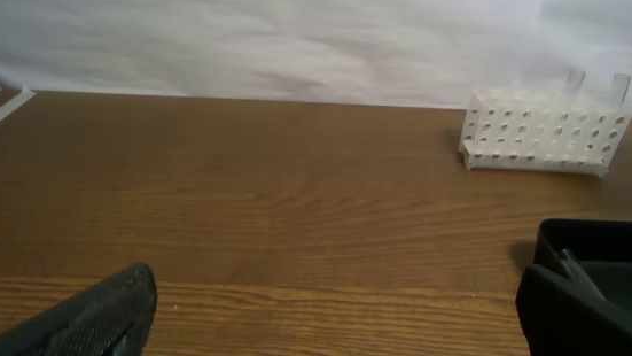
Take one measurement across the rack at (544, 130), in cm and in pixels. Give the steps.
Real size ≈ 18.6 cm
Edge pixels: (465, 117), (626, 126)
Size in pixels = sqrt((626 - 465)^2 + (126 - 117)^2) = 161 px
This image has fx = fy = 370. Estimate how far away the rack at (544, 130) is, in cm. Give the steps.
Distance from the camera = focal length * real size / size in pixels = 370 * 18.6 / 161 = 42.7 cm
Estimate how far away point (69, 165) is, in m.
0.445
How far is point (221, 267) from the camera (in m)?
0.321
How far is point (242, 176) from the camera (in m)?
0.440
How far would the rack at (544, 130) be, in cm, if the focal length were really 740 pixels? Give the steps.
Distance from the camera = focal length * real size / size in pixels = 740 * 18.6 / 161 = 85.5 cm
